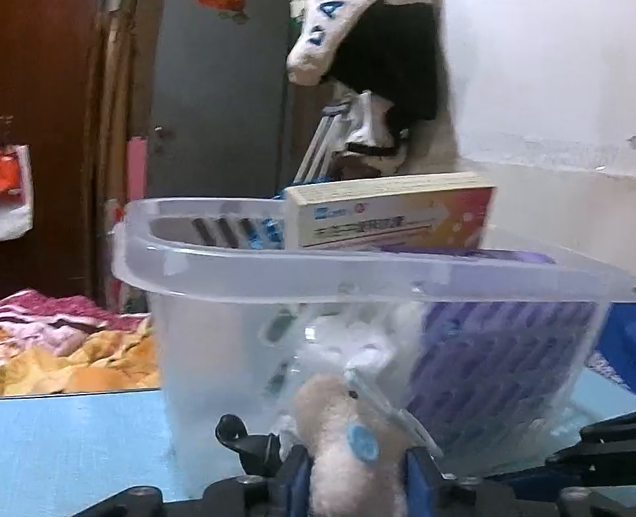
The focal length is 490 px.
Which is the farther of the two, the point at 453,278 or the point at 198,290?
the point at 453,278

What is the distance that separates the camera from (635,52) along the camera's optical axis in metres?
0.794

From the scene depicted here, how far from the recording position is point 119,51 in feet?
7.567

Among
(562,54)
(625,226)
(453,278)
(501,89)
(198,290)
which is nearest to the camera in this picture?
(198,290)

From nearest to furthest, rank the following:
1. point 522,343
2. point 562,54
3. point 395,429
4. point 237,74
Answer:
point 395,429 → point 522,343 → point 562,54 → point 237,74

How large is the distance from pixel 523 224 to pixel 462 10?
27.24 inches

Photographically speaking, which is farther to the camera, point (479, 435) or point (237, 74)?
point (237, 74)

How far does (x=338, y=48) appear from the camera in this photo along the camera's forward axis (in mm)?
1226

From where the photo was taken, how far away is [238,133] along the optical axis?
2623mm

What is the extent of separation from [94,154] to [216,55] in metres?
0.821

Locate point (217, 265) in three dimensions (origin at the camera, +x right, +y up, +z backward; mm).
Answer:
(-32, -2, -155)

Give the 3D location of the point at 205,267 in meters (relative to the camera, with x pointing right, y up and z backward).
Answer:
(-0.036, -0.002, -0.154)

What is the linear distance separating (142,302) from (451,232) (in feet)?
7.813

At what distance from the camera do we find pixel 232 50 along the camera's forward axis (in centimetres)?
248.3

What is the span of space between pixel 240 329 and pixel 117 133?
250.7cm

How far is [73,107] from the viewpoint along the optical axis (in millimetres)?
1956

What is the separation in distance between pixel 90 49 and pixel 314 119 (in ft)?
3.940

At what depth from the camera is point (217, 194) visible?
2.649m

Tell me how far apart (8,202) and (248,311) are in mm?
2193

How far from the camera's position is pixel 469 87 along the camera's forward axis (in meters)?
1.279

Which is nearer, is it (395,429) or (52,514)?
(395,429)

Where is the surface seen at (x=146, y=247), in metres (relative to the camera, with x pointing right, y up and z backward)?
(-0.057, 0.005, -0.157)

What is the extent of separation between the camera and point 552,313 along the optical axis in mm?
226
